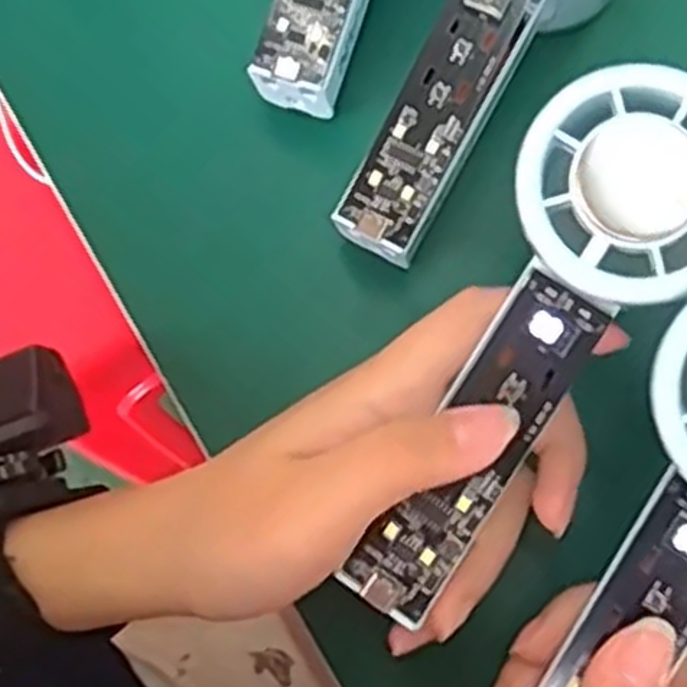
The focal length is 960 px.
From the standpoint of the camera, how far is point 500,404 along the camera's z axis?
24.2 centimetres

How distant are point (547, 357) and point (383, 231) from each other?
0.246 feet

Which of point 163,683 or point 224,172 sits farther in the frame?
point 163,683

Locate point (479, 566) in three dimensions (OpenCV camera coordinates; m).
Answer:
(0.037, 0.059, 0.263)

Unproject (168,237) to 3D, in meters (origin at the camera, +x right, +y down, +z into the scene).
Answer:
(-0.060, -0.037, 0.337)

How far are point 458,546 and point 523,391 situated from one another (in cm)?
4.3

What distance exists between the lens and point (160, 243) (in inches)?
13.26

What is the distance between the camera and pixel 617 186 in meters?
0.227

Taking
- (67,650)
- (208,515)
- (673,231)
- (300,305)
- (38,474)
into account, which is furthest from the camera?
(67,650)

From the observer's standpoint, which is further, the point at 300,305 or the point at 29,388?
the point at 300,305

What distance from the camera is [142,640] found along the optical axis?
1.494 ft

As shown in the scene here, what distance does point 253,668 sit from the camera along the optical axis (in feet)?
1.525

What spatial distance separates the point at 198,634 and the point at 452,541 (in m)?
0.252

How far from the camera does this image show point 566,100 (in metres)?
0.229

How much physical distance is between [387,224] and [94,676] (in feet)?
0.836

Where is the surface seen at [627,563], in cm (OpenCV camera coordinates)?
(7.1, 5.5, 24.0)

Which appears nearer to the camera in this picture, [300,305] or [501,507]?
[501,507]

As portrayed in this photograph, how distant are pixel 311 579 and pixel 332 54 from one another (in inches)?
6.38

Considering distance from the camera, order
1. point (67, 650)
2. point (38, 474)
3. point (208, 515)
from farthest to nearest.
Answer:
point (67, 650)
point (38, 474)
point (208, 515)

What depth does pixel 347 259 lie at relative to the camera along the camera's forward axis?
332 mm

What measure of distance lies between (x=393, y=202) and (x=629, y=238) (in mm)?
88

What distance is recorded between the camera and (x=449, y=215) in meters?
0.320

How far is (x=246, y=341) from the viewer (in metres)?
0.327
